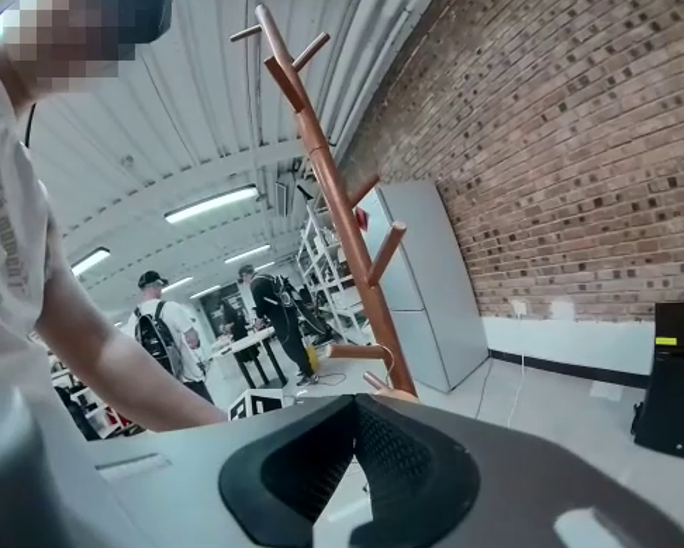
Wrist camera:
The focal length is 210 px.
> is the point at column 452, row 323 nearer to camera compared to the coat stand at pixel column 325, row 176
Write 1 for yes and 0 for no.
0
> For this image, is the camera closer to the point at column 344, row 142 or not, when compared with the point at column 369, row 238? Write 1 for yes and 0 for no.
0
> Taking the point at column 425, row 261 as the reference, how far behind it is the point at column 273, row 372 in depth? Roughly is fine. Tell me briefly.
Looks like 1.9 meters.
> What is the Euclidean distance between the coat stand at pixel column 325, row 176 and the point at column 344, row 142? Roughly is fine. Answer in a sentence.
The distance is about 2.5 meters.
